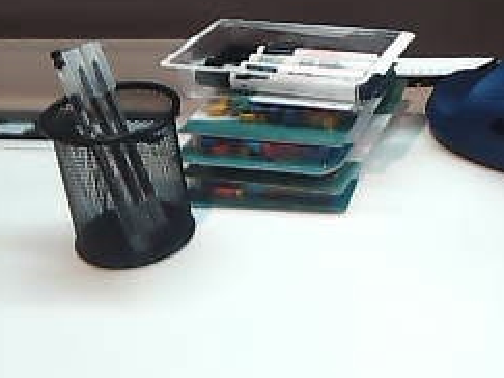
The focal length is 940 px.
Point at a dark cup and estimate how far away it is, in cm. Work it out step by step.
Location: (123, 179)
Opposite edges: (67, 191), (179, 160)
Span in the image = sqrt((179 - 67)^2 + (191 - 160)^2) = 116 px
Physical span: about 7.5 cm
Depth = focal length * physical span / span in the image = 940 * 7.5 / 116 = 60.8 cm
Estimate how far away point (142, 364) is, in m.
0.544
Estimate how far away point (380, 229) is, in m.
0.648
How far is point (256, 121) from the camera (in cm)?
70.9
